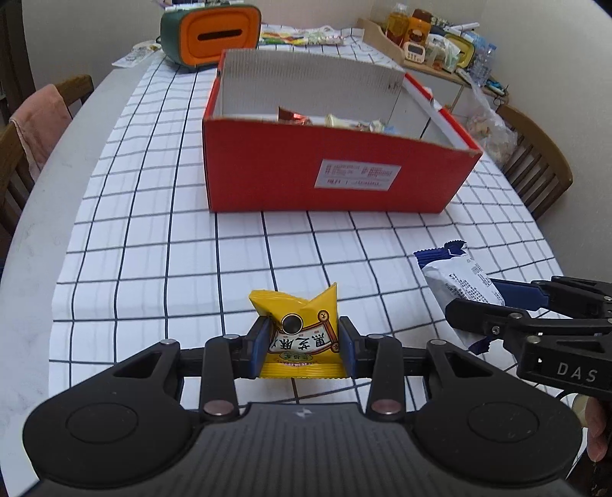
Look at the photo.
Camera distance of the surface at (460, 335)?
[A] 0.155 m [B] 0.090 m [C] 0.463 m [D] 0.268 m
[A] 0.155 m
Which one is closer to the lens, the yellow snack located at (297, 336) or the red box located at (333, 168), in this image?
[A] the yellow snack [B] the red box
[A] the yellow snack
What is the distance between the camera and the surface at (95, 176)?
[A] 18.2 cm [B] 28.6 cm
[B] 28.6 cm
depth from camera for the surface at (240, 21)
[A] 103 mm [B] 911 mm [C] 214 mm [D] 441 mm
[D] 441 mm
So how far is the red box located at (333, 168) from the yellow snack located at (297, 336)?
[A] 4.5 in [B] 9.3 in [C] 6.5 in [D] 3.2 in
[C] 6.5 in
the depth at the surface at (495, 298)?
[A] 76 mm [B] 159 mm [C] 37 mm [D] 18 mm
[B] 159 mm
